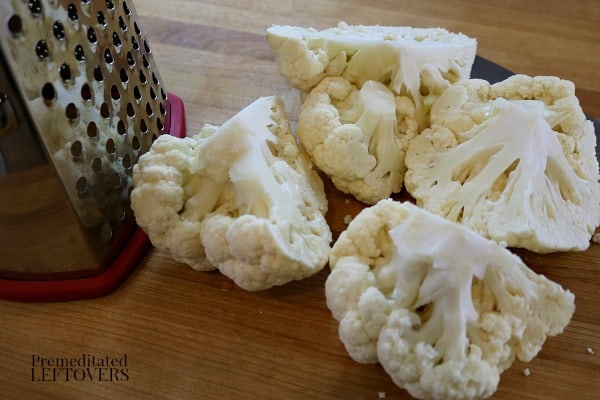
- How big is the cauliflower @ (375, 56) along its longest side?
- 5 in
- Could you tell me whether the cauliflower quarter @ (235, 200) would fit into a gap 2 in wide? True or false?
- false
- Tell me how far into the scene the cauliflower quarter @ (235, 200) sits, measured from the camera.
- 21 in
